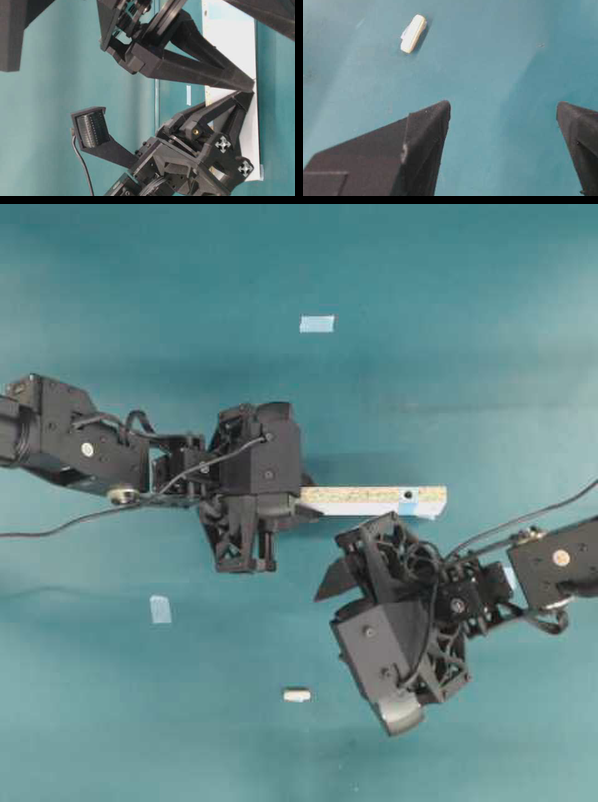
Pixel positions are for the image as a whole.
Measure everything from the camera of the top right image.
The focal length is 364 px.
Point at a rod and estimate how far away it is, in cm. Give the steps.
Position in the image: (413, 33)
Opposite edges: (402, 51), (422, 15)
Size in pixels = √((422 − 402)² + (51 − 15)²) = 41 px
True size ≈ 2.4 cm
Depth = focal length × true size / size in pixels = 364 × 2.4 / 41 = 21.3 cm
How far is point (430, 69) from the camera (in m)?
0.22
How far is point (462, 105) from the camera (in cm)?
21.7
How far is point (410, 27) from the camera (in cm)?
21.2
